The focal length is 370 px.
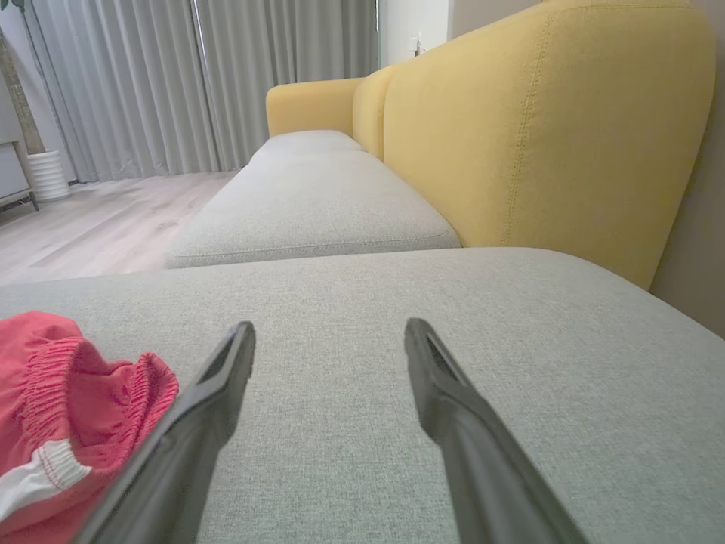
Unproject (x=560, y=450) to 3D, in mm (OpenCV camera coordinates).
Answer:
(111, 100, 210)

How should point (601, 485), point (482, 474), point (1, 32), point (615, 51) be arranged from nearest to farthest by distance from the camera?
point (482, 474) → point (601, 485) → point (615, 51) → point (1, 32)

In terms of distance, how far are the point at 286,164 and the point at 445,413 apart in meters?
1.268

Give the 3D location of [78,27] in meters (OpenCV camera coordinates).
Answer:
(-2.475, -2.150, 3.078)

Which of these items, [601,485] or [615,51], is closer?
[601,485]

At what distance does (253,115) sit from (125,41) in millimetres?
1245

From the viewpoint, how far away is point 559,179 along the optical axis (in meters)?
0.587

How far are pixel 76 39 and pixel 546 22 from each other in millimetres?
4151

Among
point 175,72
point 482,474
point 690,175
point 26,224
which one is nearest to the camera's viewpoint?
point 482,474

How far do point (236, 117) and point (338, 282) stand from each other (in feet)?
11.970

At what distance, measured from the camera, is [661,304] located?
390 millimetres

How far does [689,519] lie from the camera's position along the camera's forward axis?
17.6 centimetres

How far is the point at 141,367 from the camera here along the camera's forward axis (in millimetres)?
201

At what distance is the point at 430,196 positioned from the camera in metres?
0.923

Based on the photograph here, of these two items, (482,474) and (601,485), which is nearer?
(482,474)

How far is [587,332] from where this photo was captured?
1.040 feet

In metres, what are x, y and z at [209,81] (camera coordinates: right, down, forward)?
(-1.396, -1.735, 3.383)

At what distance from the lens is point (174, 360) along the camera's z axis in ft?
0.882

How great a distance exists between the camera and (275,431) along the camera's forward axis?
0.214 metres

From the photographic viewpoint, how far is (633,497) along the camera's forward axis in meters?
0.186

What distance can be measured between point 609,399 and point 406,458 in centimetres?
14.3

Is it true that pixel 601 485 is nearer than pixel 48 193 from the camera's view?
Yes

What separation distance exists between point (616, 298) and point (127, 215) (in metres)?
2.560
